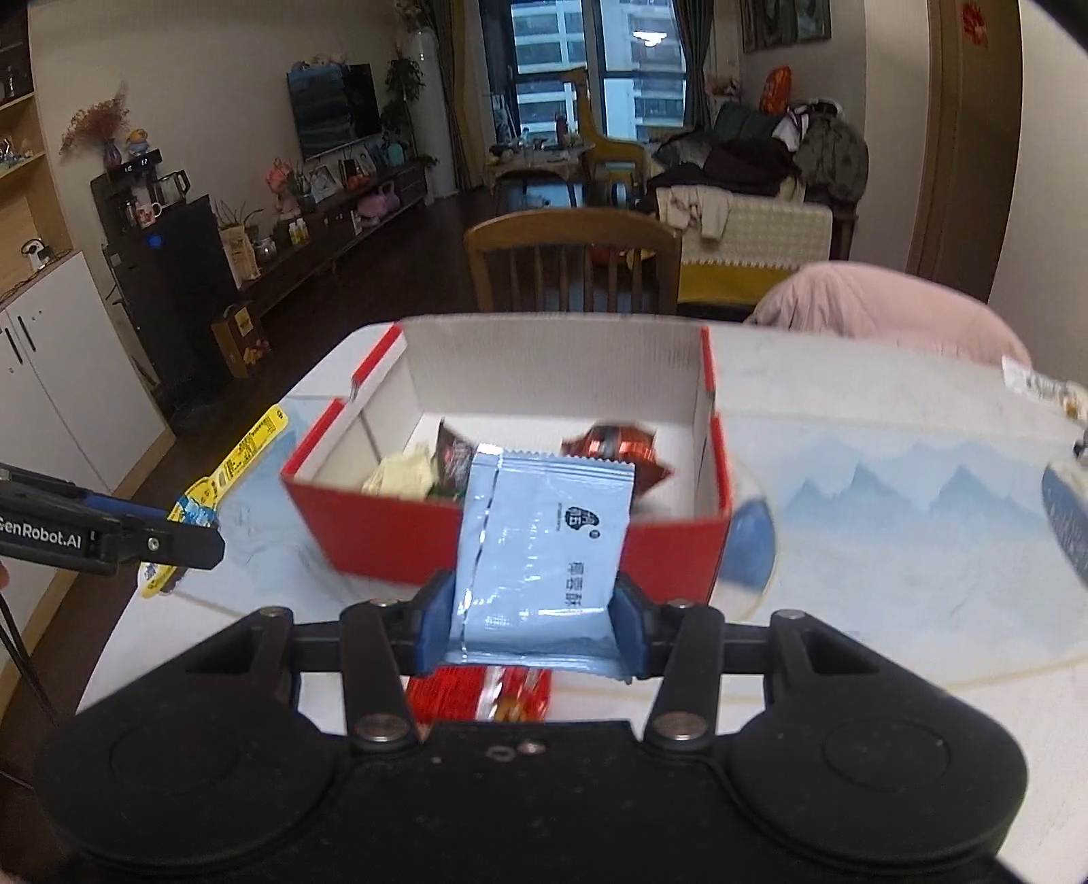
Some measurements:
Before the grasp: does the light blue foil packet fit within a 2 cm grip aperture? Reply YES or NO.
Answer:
NO
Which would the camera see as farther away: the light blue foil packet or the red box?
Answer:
the red box
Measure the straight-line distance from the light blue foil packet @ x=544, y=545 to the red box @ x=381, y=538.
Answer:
around 22.3 cm
